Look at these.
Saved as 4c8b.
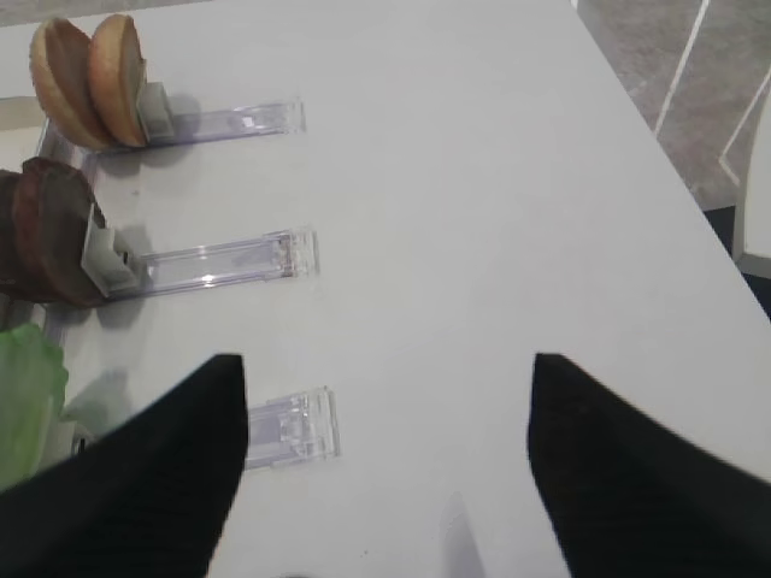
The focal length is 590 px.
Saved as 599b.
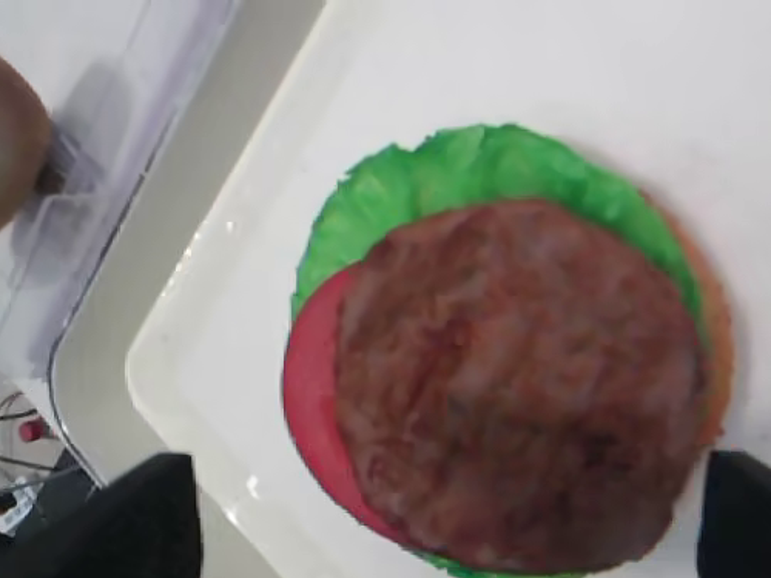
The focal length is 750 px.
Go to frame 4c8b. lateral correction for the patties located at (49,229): 19.0 cm to the left
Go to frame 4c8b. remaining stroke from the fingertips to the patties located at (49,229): 21.7 cm
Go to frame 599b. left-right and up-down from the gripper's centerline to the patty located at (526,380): 1.5 cm to the right, then 0.9 cm up
